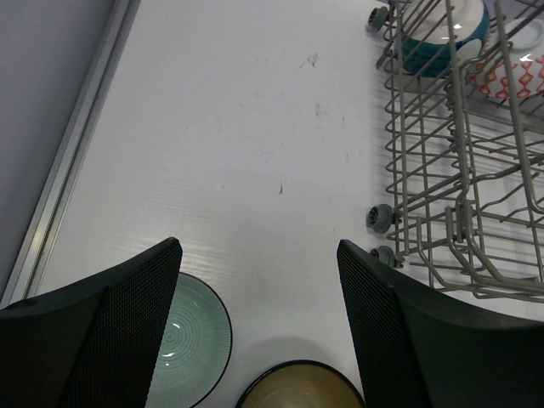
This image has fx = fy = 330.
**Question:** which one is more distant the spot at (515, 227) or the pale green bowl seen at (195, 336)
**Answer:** The more distant is the spot at (515, 227).

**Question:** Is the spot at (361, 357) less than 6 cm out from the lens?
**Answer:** nope

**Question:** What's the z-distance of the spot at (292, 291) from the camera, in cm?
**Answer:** Approximately 36.6 cm.

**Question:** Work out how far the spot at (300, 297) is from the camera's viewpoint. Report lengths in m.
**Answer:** Around 0.366 m.

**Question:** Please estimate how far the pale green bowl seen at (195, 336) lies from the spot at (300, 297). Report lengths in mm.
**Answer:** Straight line: 123 mm.

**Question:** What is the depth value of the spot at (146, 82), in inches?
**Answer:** It's roughly 16.0 in from the lens.

